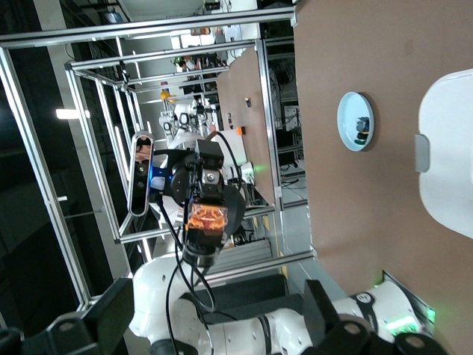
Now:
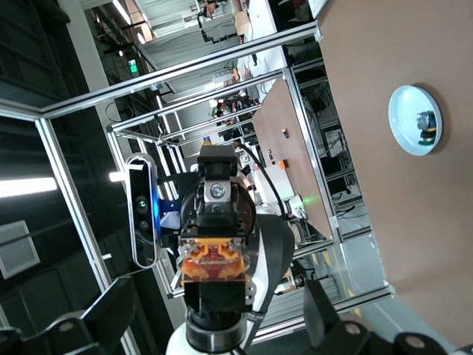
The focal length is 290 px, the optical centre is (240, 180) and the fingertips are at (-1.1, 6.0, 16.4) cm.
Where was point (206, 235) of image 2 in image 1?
[206, 203]
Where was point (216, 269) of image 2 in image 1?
[208, 222]
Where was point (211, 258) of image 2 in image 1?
[207, 216]
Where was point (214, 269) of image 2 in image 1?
[207, 222]
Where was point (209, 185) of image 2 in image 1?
[206, 173]
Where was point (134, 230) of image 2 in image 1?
[133, 188]
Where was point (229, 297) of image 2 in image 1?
[213, 238]
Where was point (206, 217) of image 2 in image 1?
[208, 193]
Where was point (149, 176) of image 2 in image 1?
[150, 150]
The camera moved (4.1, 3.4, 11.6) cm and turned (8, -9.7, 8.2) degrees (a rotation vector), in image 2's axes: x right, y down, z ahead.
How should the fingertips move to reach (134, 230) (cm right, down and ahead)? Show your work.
Match in image 1: (133, 188)
Lens distortion: small
Corrected for the turn = (133, 188) rotated by (-8, 9.7, -8.2) degrees = (190, 239)
Parallax in x = 190 - 134 = 56 px
Pixels from centre = 190 - 240 = -50 px
Depth = (focal length * move right - pixels from centre * move ahead) / parallax = (290 * 4.1 - (-50) * 11.6) / 56 = (1189 - (-580)) / 56 = 1769 / 56 = 31.6 cm
Right of the camera = (x - centre x) * depth / focal length = (134 - 240) * 31.6 / 290 = -11.6 cm
Down from the camera = (y - centre y) * depth / focal length = (230 - 180) * 31.6 / 290 = 5.4 cm
Offset = (right, down, depth) - fingertips = (-11.6, 5.4, 31.6) - (-1.1, 6.0, 16.4) = (-10.5, -0.6, 15.2) cm
Between the fingers? no
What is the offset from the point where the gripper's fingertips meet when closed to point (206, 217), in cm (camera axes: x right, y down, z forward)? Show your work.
Match in image 1: (208, 193)
Lens distortion: small
Corrected for the turn = (208, 193) rotated by (-8, 9.7, -8.2) degrees = (262, 235)
Parallax in x = 262 - 206 = 56 px
Pixels from centre = 262 - 240 = 22 px
Depth = (focal length * move right - pixels from centre * move ahead) / parallax = (290 * 4.1 - 22 * 11.6) / 56 = (1189 - 255.2) / 56 = 933.8 / 56 = 16.7 cm
Right of the camera = (x - centre x) * depth / focal length = (206 - 240) * 16.7 / 290 = -2.0 cm
Down from the camera = (y - centre y) * depth / focal length = (217 - 180) * 16.7 / 290 = 2.1 cm
Offset = (right, down, depth) - fingertips = (-2.0, 2.1, 16.7) - (-1.1, 6.0, 16.4) = (-0.9, -3.9, 0.3) cm
Between the fingers? no
